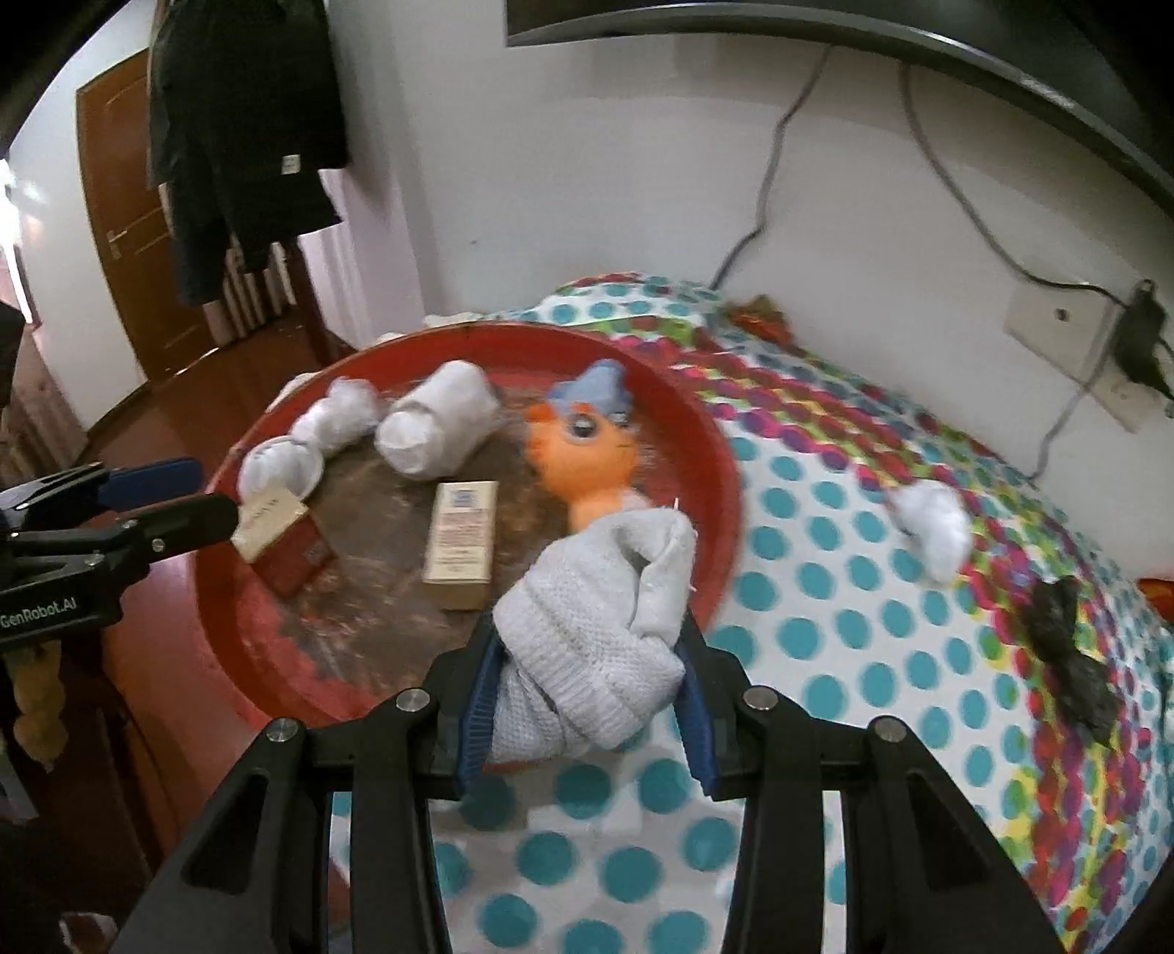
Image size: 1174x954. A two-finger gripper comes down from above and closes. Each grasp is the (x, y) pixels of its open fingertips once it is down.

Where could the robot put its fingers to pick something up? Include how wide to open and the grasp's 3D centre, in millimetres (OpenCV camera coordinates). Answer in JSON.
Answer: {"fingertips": [[373, 456], [507, 408]], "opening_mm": 90, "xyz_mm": [-90, -42, 270]}

